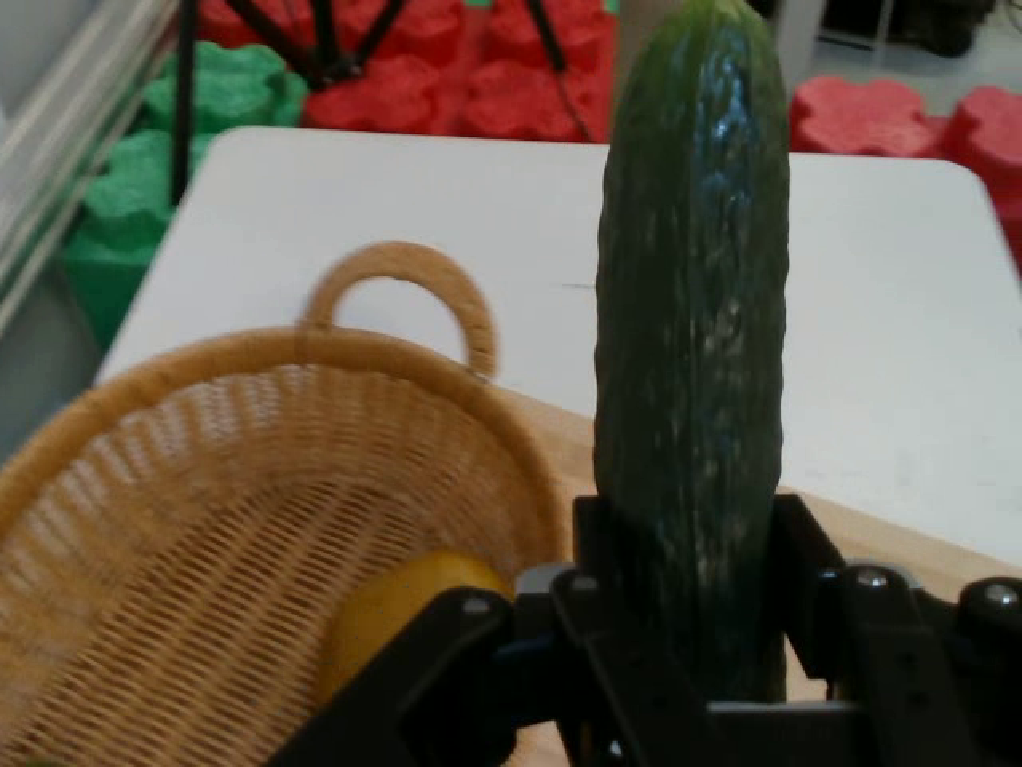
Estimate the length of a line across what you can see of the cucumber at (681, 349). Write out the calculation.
True span ≈ 3.1 cm
Edge pixels: (596, 349), (781, 351)
Apparent span = √((781 - 596)² + (351 - 349)²) = 185 px
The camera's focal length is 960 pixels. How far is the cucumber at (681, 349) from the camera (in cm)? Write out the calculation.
Depth = focal length × true span / apparent span = 960 × 3.1 / 185 = 16.1 cm
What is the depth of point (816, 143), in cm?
89.3
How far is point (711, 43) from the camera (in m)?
0.15
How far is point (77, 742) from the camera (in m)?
0.43
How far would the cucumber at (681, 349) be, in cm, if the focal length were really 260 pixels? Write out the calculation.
Depth = focal length × true span / apparent span = 260 × 3.1 / 185 = 4.4 cm
